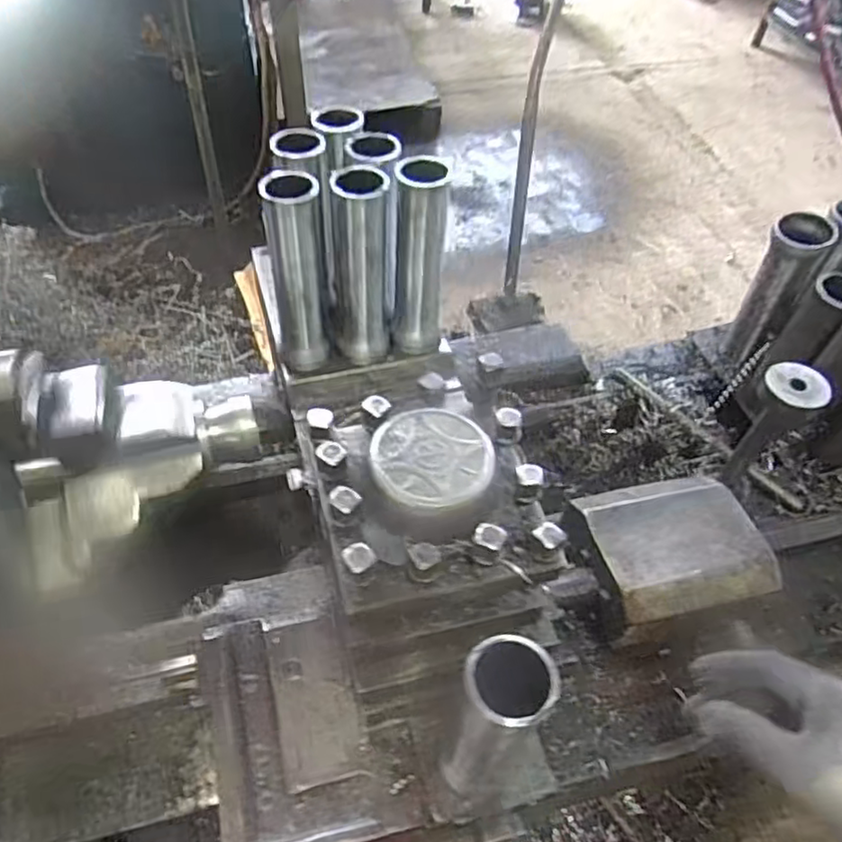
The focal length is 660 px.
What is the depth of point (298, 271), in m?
0.62
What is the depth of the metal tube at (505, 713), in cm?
44.9
